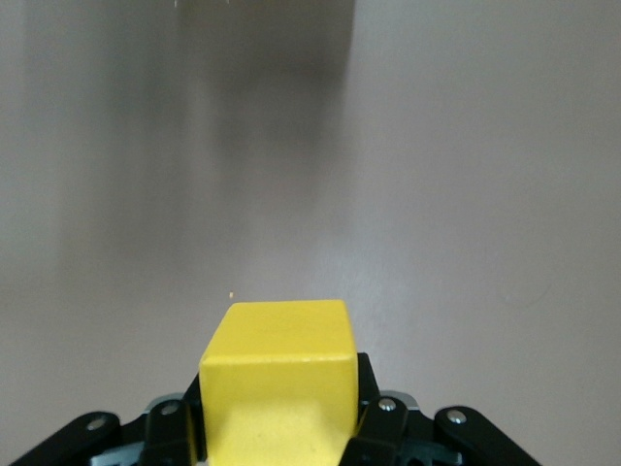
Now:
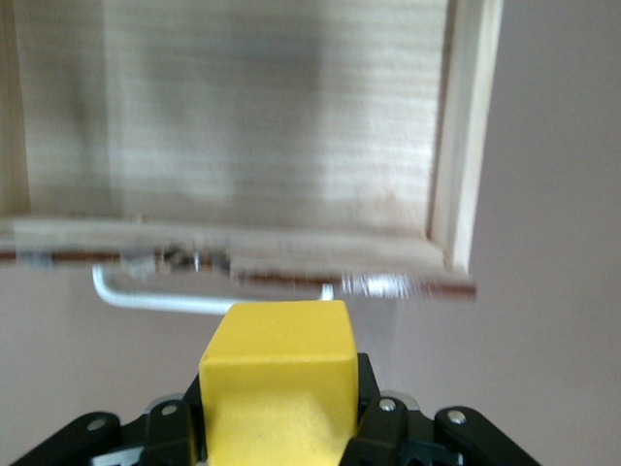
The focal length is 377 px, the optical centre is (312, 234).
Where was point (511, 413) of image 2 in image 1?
[465, 160]
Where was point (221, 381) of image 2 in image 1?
moved
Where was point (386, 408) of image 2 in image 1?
on the gripper
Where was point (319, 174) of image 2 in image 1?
out of view
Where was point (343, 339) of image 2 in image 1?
moved
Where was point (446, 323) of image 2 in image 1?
[401, 61]
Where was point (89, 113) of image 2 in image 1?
out of view
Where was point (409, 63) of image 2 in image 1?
out of view
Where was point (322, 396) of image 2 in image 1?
moved
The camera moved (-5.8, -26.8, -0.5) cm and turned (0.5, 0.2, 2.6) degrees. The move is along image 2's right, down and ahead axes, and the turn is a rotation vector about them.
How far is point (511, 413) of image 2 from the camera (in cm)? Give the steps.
Same point in image 1: (465, 160)
Lens distortion: small
Corrected for the turn = (465, 160) rotated by (-0.5, -0.2, -2.6) degrees = (460, 157)
Shift in y = 157 - 413 = -256 px
Pixels from centre = 157 - 234 = -77 px
Depth = (focal length * move down - pixels from centre * move ahead) / shift = (377 * (-26.8) - (-77) * (-0.5)) / (-256) = (-10103.6 - 38.5) / (-256) = -10142.1 / (-256) = 39.6 cm
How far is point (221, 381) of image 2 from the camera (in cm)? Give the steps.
Same point in image 1: it moved, so can't triangulate
Estimated depth ~ 11.9 cm
